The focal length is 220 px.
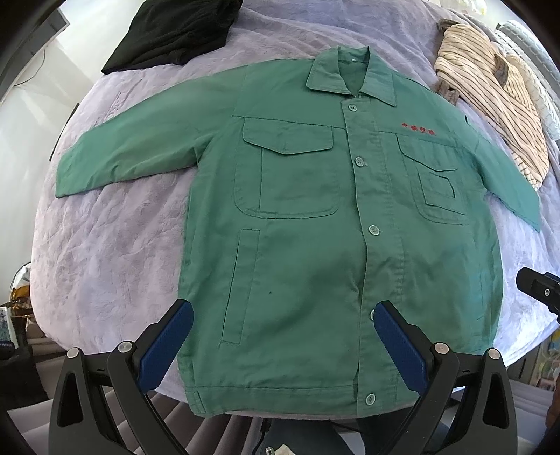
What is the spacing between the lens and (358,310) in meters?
0.159

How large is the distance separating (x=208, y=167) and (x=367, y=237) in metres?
0.166

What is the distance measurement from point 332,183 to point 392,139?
0.102m

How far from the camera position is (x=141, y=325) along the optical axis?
0.185 m

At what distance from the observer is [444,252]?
0.159m

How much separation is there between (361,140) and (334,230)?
0.367 feet

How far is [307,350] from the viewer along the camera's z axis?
0.148m

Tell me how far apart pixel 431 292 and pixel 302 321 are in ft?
0.394

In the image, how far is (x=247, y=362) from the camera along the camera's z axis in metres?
0.146

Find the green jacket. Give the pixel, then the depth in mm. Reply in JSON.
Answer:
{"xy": [315, 245], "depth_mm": 173}

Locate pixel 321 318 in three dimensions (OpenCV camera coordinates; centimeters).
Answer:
(3.4, 6.4, 15.9)

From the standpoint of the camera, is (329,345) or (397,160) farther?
(397,160)

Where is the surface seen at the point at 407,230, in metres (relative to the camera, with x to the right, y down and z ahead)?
(0.118, -0.006, 0.172)

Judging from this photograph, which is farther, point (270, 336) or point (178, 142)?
point (178, 142)

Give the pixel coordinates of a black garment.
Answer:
(174,31)

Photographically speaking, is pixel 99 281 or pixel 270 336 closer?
pixel 270 336

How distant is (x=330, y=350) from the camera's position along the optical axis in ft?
0.481

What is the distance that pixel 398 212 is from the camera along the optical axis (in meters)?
0.179

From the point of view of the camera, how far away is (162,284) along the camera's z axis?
0.200m
